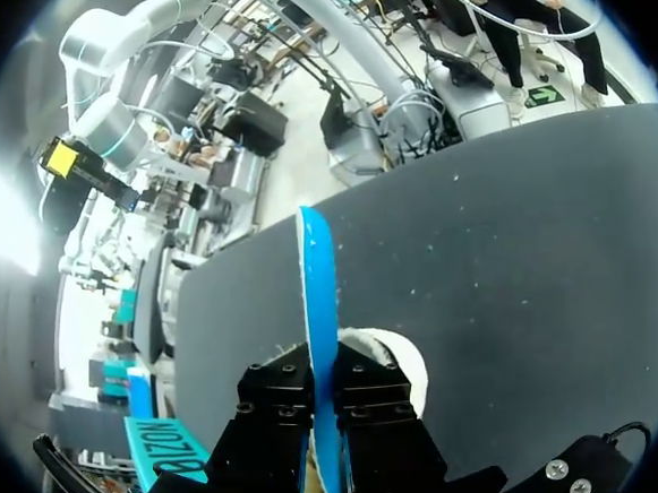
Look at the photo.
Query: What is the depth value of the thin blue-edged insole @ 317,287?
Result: 0.080 metres
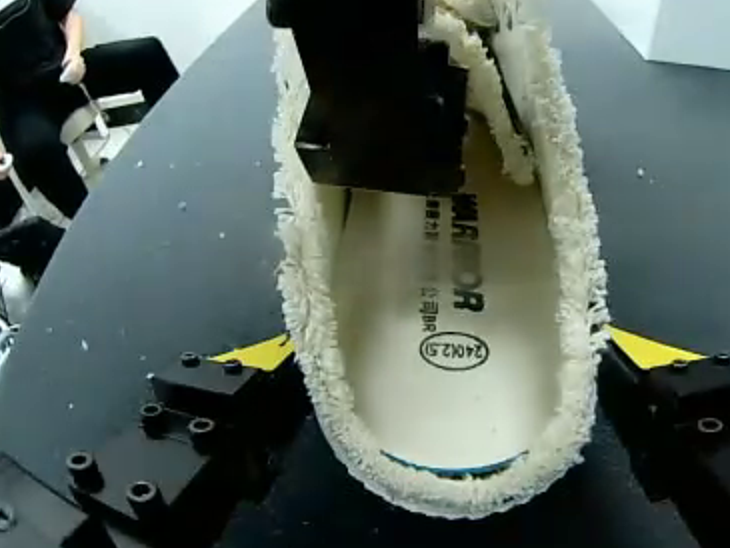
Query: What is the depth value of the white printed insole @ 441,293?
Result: 0.115 metres
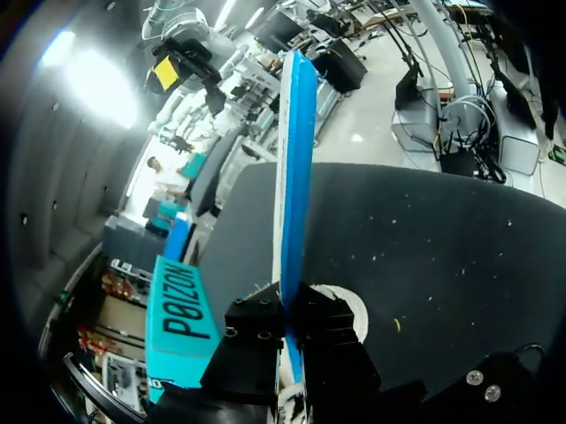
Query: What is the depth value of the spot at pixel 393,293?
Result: 0.142 metres
